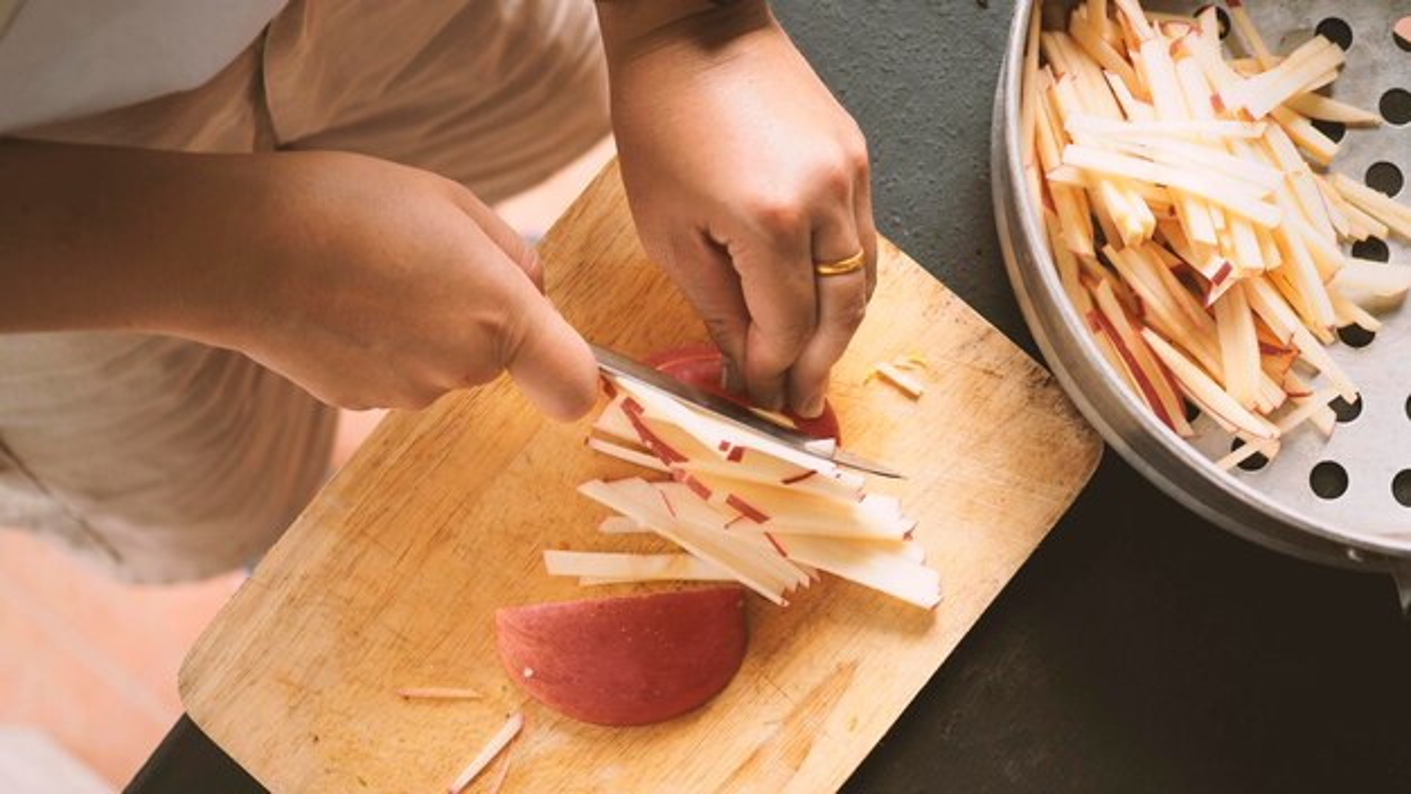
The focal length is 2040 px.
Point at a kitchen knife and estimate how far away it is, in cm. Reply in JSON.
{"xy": [733, 413], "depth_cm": 76.1}
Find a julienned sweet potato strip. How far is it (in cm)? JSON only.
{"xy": [1175, 181], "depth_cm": 75.8}
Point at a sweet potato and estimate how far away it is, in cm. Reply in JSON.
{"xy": [625, 653], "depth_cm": 79.2}
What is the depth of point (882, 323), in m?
0.804
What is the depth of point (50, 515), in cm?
81.9
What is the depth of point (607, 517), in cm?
80.0
